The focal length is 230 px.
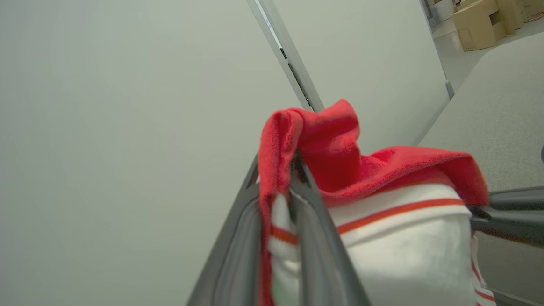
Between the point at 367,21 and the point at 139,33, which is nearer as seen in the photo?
the point at 139,33

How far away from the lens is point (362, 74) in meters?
0.923

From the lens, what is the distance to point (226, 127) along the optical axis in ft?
2.158

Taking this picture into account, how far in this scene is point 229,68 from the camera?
660 millimetres

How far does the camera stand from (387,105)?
3.288 ft

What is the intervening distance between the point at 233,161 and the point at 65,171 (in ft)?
1.270

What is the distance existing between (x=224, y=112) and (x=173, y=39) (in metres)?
0.223

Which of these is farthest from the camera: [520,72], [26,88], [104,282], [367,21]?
[367,21]

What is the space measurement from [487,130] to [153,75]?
0.847m

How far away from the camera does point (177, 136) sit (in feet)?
1.927

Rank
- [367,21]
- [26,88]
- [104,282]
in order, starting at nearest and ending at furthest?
[26,88] → [104,282] → [367,21]

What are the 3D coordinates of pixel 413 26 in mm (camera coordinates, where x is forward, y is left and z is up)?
(1091, -694, 620)

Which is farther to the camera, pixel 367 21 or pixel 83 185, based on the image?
pixel 367 21

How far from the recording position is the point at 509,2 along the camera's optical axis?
1.863 m

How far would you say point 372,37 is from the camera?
948 mm

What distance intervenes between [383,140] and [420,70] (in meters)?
0.462

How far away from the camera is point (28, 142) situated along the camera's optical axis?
43.5cm

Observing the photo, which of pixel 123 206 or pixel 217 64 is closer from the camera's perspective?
pixel 123 206

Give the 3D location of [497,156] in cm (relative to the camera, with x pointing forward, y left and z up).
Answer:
(46.6, -48.9, -0.8)

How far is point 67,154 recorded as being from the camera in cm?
46.8

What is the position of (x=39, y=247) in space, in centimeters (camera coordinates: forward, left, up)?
(44.2, 49.0, -19.8)

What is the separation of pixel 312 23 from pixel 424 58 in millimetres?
724

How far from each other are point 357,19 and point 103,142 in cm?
97.2
